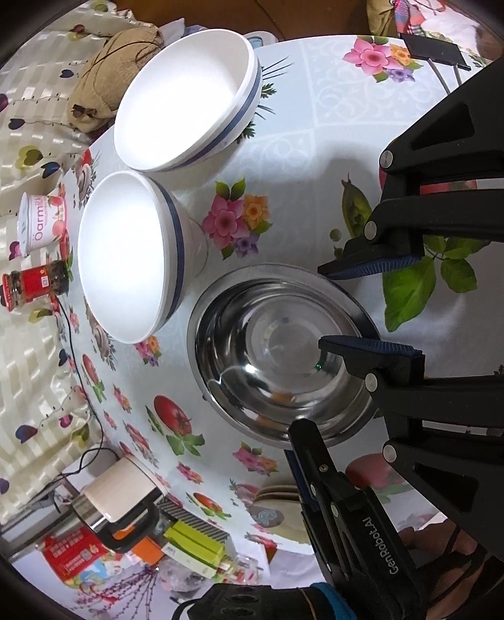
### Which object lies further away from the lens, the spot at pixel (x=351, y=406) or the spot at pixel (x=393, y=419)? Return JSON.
{"value": "spot at pixel (x=351, y=406)"}

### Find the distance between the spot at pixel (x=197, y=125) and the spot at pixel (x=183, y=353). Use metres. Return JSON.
{"value_m": 0.194}

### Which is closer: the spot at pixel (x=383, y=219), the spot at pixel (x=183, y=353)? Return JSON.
{"value": "spot at pixel (x=383, y=219)"}

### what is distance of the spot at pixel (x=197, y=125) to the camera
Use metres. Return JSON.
{"value_m": 0.091}

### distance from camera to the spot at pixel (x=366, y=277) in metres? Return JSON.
{"value_m": 0.135}

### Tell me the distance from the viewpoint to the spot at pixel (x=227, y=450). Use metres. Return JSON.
{"value_m": 0.245}

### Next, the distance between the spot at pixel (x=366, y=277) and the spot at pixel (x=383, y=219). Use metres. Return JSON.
{"value_m": 0.071}

